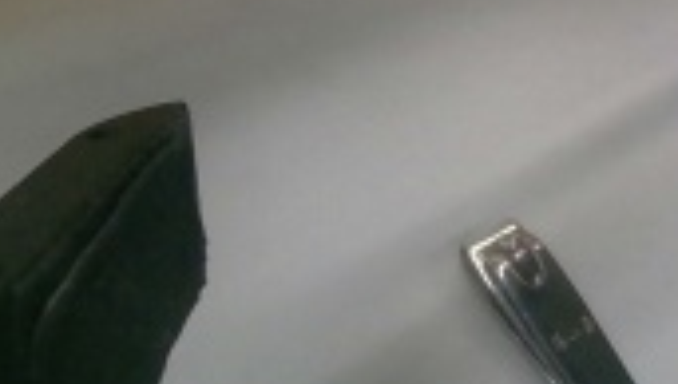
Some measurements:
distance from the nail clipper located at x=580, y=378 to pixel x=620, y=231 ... 0.04m
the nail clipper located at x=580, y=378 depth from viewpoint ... 0.15m
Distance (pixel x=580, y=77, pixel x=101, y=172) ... 0.14m
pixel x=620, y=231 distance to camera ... 0.17m
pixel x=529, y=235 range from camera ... 0.16m
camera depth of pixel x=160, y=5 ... 0.20m
